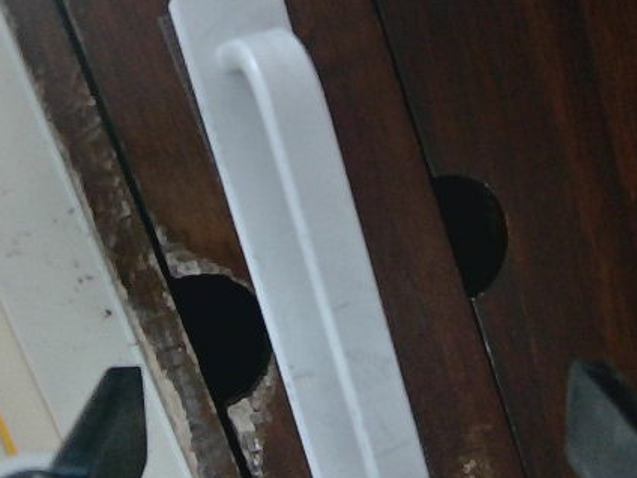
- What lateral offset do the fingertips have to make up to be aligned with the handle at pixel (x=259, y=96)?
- Left by 2.2 centimetres
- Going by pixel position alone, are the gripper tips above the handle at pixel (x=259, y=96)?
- No
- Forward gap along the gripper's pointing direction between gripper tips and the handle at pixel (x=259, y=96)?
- Roughly 1.0 centimetres
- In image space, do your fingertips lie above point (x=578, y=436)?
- Yes
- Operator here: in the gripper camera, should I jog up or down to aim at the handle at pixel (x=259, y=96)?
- Up
